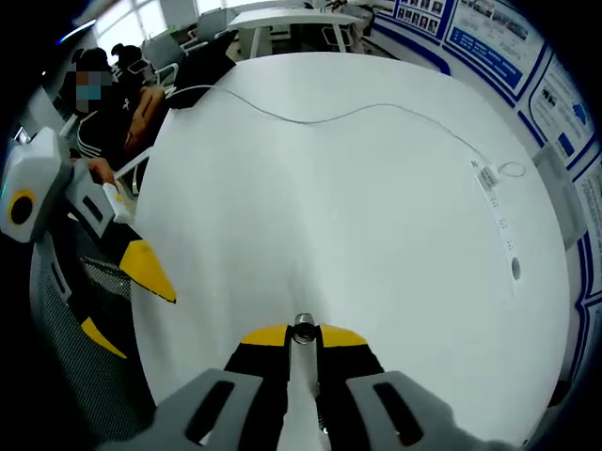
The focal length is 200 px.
closer one? the spot at pixel (260, 336) / the spot at pixel (240, 196) Answer: spot at pixel (260, 336)
closer one? the spot at pixel (436, 160) / the spot at pixel (308, 367) Answer: spot at pixel (308, 367)
closer one? the spot at pixel (268, 92) / the spot at pixel (213, 141) Answer: spot at pixel (213, 141)
distance from camera to the spot at pixel (342, 115) in cm? Roughly is fine. Leave out the unit. Answer: 28
Now find how far the spot at pixel (342, 115) is from the spot at pixel (240, 196). (in cm) Roughly is fine. Leave out the unit. Answer: 21
Give the 3D distance separating the spot at pixel (436, 160) and the spot at pixel (213, 141). (in cm) Roughly is fine. Leave out the unit. Answer: 36
How far off is the spot at pixel (260, 336) from the spot at pixel (268, 92) in cm? Roughly is fine. Leave out the unit. Answer: 39
